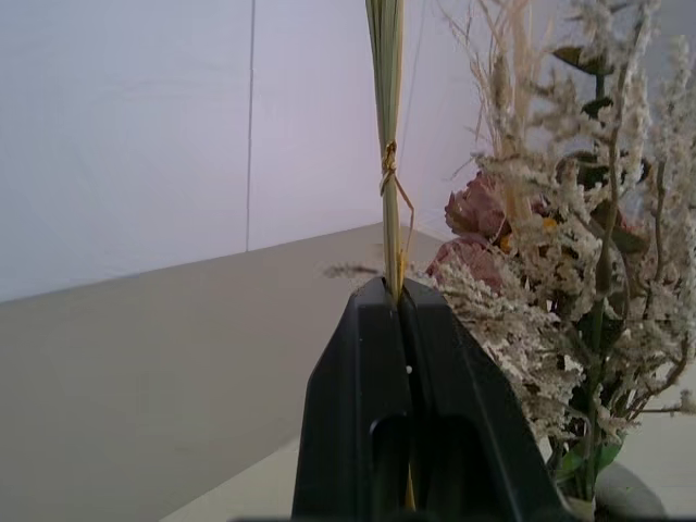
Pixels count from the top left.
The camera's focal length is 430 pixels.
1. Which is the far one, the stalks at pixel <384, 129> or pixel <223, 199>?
pixel <223, 199>
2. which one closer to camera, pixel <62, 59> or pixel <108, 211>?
pixel <62, 59>
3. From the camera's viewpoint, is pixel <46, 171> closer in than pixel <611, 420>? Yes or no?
no
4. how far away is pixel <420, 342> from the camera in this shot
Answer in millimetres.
72 mm
